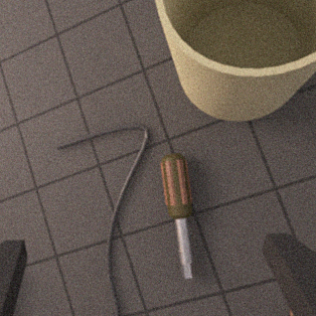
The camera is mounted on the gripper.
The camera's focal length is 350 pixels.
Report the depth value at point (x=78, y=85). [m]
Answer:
0.272 metres
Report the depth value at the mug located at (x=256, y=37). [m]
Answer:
0.250 metres
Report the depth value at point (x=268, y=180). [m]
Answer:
0.247 metres
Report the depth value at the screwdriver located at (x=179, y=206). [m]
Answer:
0.237 metres
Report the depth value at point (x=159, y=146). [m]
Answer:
0.259 metres
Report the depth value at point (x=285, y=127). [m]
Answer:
0.247 metres
